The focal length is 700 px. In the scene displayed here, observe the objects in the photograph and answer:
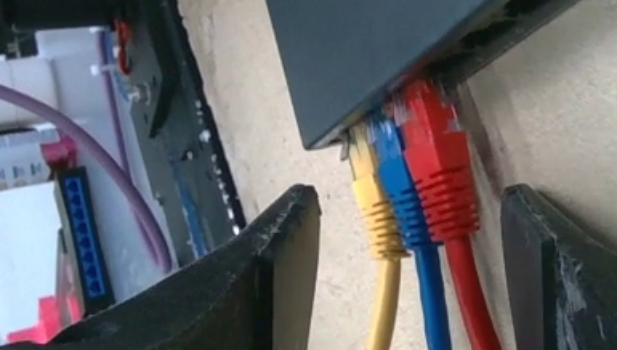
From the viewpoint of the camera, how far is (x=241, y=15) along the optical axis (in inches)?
11.38

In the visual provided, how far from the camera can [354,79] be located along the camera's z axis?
0.154m

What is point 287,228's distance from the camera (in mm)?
116

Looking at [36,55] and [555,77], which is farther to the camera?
[36,55]

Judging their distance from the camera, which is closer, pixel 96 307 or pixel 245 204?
pixel 245 204

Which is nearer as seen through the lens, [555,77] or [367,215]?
[555,77]

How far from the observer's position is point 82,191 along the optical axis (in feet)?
2.440

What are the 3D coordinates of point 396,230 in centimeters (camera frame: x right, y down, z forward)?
(2.2, 1.3, 16.9)

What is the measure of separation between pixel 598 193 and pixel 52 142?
737 mm

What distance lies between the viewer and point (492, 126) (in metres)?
0.152

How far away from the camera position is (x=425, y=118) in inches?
5.83

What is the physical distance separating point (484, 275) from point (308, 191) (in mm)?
52

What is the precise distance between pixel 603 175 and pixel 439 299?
53 mm

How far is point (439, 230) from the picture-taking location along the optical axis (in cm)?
15.3

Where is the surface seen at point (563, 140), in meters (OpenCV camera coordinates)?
(0.051, -0.007, 0.133)

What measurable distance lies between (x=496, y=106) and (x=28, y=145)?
28.09 inches

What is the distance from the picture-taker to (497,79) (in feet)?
0.485

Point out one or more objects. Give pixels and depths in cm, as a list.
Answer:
- yellow plug [374,203]: 17.4 cm
- red plug [441,162]: 14.9 cm
